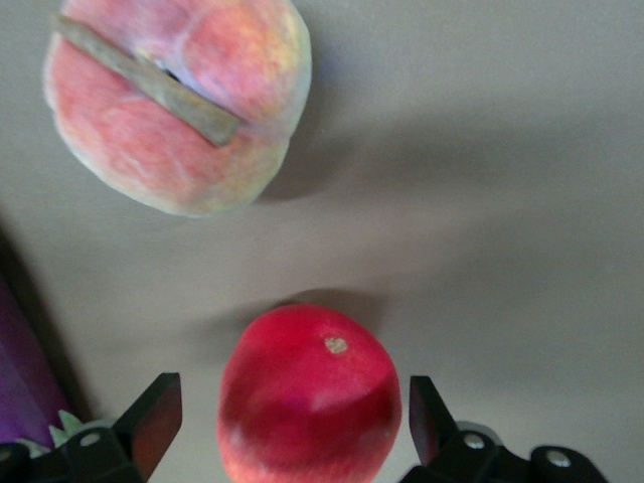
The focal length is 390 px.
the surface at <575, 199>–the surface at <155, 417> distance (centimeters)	18.5
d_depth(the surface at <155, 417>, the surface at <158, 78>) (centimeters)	3.0
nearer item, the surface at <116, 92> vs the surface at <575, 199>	surface at <116, 92>
